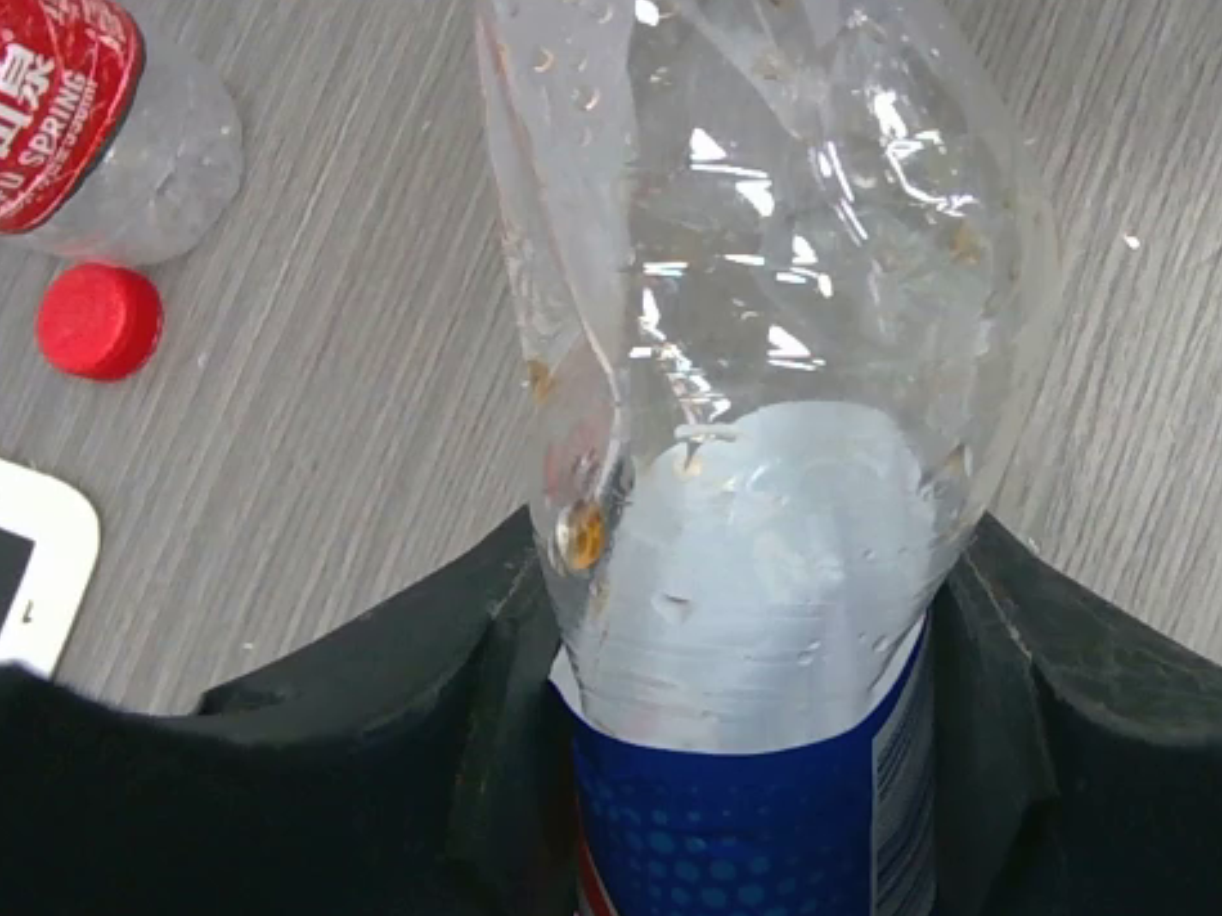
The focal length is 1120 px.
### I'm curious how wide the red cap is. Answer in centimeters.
3 centimetres.

